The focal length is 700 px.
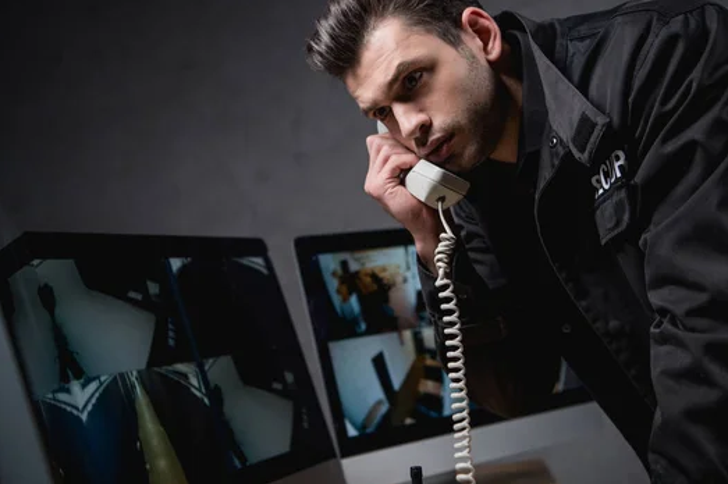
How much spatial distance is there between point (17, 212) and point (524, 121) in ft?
4.37

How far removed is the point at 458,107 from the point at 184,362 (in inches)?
26.5

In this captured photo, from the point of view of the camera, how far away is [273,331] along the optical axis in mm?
1419

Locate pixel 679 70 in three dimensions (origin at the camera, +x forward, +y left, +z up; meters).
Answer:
(0.99, -0.44, 0.24)

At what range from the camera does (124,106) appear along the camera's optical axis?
1953 mm

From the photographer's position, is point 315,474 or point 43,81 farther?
point 43,81

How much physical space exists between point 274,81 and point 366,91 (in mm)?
855

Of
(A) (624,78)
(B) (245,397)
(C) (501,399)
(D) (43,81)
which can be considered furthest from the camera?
(D) (43,81)

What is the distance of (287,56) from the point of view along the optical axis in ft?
7.01

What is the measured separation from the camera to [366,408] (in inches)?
58.2

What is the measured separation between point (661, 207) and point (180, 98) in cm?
146

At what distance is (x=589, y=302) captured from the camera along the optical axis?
3.95 feet

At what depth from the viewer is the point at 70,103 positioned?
1.89 m

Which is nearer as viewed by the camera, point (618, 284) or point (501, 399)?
point (618, 284)

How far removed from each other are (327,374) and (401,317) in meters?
0.24

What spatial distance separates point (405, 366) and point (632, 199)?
2.35 ft

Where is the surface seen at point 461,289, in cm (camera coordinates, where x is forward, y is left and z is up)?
(149, -21, -10)

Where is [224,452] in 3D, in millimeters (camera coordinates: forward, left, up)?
(1160, 232, -352)

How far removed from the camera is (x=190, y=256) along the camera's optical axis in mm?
1279

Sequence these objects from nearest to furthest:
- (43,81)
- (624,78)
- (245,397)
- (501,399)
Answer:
(624,78) < (245,397) < (501,399) < (43,81)

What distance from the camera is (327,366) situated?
147 cm

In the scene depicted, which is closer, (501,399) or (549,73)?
(549,73)

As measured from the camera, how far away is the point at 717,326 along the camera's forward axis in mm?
860
